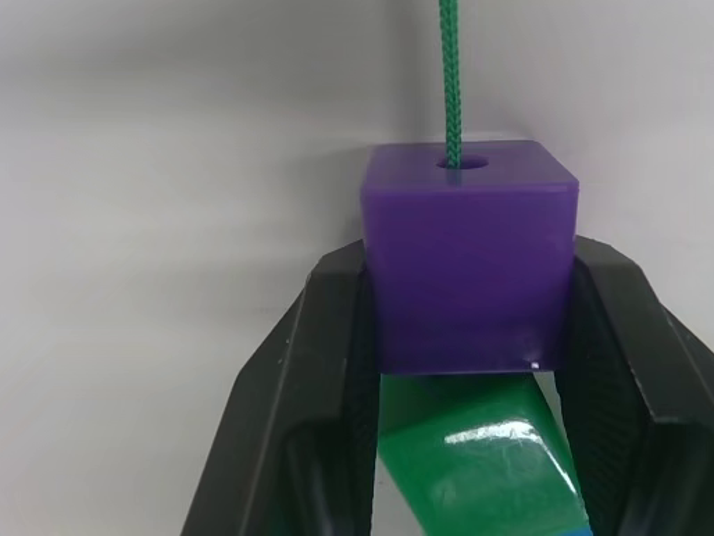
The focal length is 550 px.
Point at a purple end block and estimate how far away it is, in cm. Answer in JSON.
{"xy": [471, 245], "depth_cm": 7.4}
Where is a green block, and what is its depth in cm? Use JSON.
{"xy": [474, 449], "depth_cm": 8.8}
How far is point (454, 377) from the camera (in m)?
0.090
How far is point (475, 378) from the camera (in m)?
0.088
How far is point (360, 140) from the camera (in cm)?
10.6
